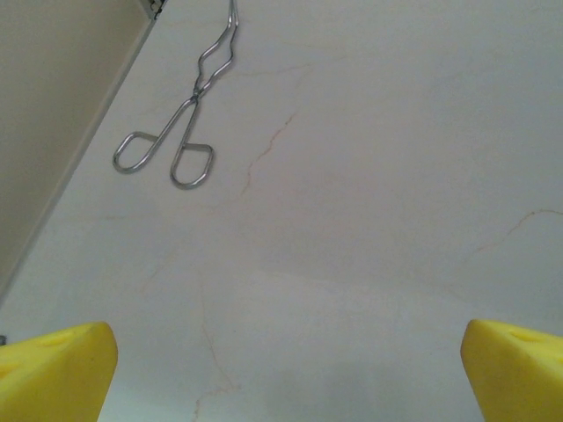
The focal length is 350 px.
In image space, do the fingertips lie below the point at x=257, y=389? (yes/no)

no

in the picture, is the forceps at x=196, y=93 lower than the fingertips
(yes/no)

no

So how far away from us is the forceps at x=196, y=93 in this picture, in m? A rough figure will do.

0.35 m

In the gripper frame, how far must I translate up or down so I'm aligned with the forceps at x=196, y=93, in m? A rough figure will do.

0.03 m up

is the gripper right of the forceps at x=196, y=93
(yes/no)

yes

